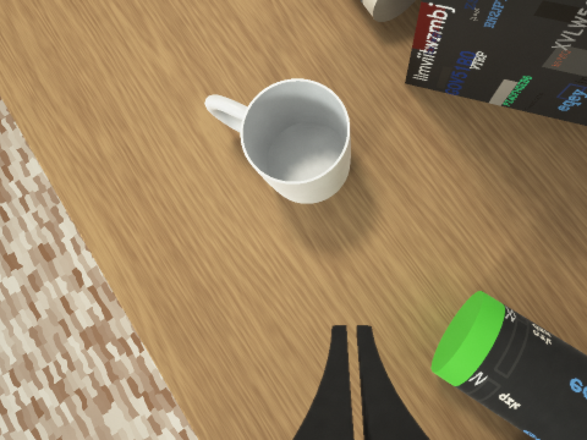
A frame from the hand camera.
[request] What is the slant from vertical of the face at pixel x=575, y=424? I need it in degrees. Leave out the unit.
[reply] 71
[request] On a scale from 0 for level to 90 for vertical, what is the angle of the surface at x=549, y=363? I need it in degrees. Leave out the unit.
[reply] 23
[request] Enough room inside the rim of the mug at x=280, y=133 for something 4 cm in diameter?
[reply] yes
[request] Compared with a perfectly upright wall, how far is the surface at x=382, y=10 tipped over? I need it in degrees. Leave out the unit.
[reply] 0
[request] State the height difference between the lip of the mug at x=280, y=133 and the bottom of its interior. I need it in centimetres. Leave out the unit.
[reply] 7
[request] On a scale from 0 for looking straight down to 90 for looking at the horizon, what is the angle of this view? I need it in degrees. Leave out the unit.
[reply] 13
